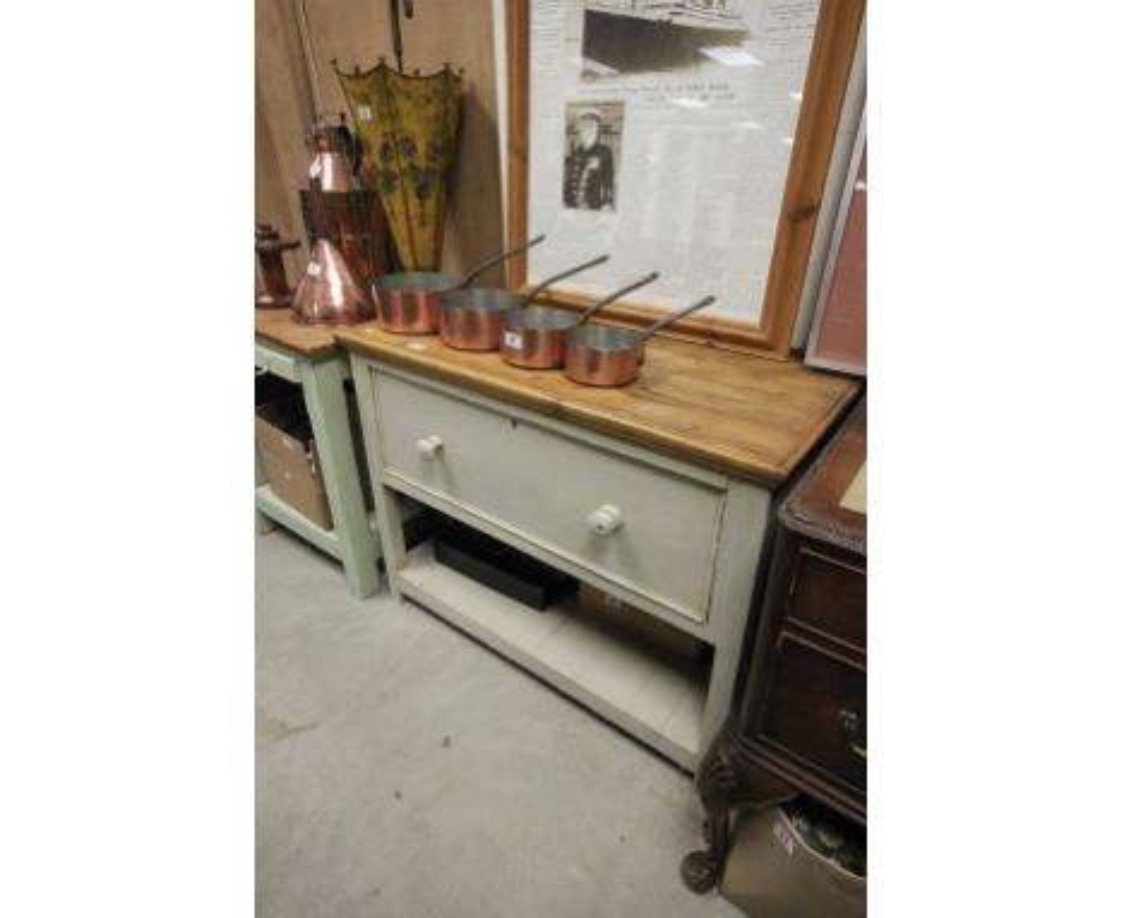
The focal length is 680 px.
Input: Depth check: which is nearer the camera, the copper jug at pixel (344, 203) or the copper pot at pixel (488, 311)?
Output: the copper pot
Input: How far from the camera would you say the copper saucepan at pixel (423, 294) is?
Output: 1.13 m
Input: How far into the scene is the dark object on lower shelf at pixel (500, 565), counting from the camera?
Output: 1.40 m
